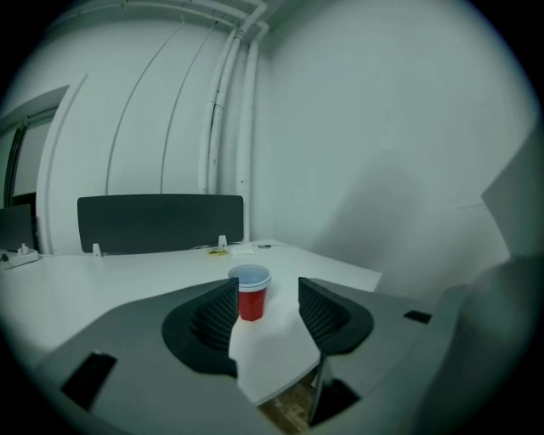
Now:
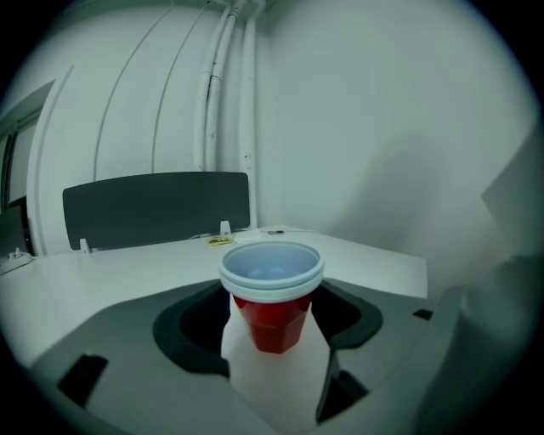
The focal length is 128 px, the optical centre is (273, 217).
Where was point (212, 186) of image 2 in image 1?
[213, 206]
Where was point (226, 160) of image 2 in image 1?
[225, 182]
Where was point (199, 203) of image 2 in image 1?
[201, 220]
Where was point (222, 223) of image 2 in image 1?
[220, 236]
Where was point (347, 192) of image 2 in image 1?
[325, 215]
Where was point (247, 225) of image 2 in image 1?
[241, 239]
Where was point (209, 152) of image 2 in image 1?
[211, 176]
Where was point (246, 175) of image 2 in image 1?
[241, 197]
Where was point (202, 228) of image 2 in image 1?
[203, 240]
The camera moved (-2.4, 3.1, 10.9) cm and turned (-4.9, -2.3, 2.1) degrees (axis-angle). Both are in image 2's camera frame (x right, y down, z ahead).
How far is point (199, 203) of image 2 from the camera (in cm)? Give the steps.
Match in image 1: (201, 220)
Lens distortion: too large to triangulate
Estimated depth ≈ 44.4 cm
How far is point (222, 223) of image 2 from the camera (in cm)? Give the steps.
Match in image 1: (220, 236)
Lens distortion: small
With the camera's turn undone = (220, 236) rotated by (4.9, 2.3, -2.1) degrees = (227, 227)
Disparity in x = 227 − 222 = 5 px, too small to triangulate
Estimated depth ≈ 49.3 cm
